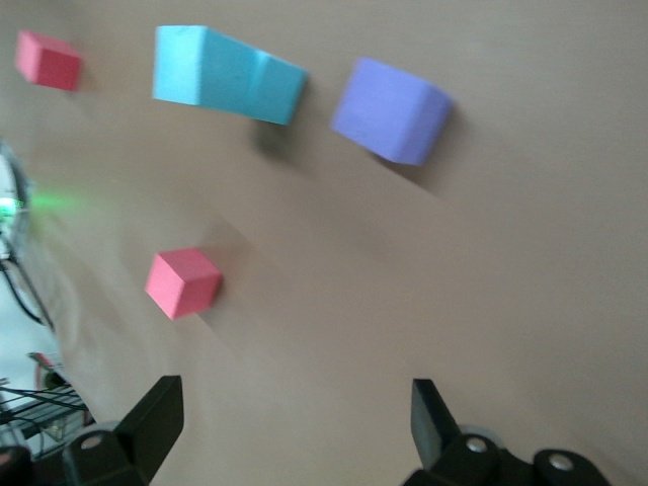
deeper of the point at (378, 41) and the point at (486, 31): The point at (378, 41).
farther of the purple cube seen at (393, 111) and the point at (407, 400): The point at (407, 400).
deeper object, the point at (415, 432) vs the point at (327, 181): The point at (327, 181).
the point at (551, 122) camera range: 28.5 cm.
